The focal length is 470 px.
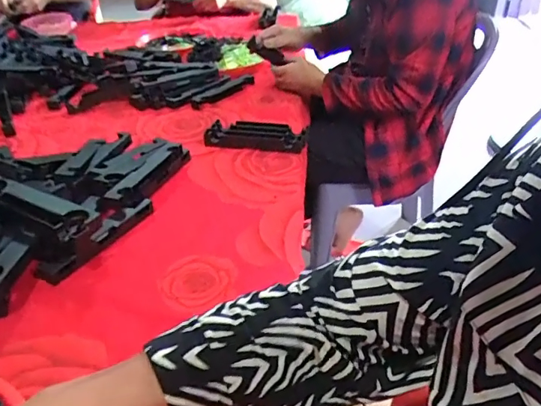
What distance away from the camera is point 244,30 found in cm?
169.4

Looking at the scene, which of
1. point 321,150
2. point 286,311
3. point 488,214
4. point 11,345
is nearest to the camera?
point 488,214

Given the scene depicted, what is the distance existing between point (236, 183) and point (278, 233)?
0.571ft

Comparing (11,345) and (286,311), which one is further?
(11,345)

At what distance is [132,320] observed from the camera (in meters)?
0.569

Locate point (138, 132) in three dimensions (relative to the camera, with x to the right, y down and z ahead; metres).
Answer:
(-0.286, -0.153, 1.015)

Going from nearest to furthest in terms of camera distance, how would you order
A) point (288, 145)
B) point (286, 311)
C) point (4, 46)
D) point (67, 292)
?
point (286, 311) < point (67, 292) < point (288, 145) < point (4, 46)

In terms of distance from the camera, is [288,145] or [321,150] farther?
[321,150]

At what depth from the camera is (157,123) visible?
105.8cm

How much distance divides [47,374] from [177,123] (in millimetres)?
672

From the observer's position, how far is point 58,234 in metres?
0.618

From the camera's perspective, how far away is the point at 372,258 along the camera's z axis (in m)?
0.330

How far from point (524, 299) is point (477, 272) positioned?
26 millimetres

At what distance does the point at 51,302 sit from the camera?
0.592 m

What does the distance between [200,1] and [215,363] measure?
5.054 feet

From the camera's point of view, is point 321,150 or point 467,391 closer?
point 467,391

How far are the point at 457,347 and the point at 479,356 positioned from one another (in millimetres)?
15

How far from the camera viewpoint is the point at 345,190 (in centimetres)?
119.1

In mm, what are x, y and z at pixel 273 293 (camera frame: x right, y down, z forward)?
(3, 70, 364)

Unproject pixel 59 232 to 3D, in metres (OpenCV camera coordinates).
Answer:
(-0.278, 0.039, 0.618)

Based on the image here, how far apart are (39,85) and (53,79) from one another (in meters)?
0.038

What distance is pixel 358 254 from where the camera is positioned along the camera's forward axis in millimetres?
349

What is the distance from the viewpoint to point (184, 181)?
0.839 meters
